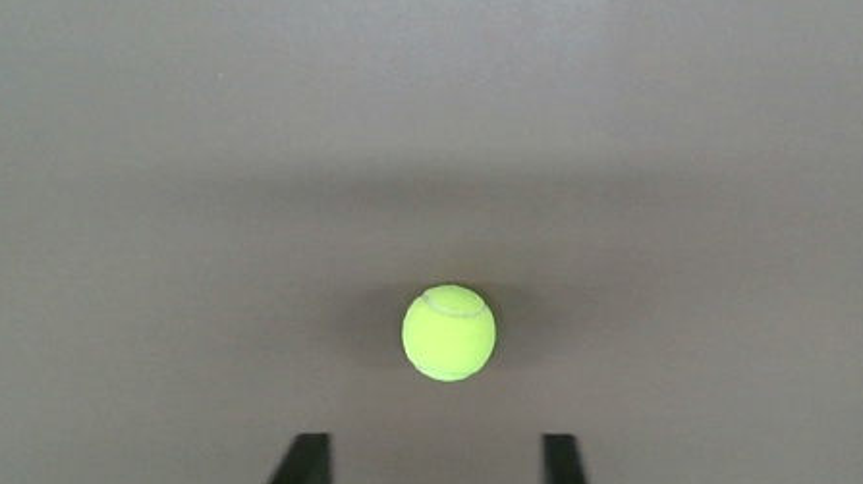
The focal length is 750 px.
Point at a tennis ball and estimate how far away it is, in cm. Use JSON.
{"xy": [446, 326], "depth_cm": 46.5}
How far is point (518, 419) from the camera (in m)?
0.556
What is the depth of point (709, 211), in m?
0.523
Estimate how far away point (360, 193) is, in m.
0.518
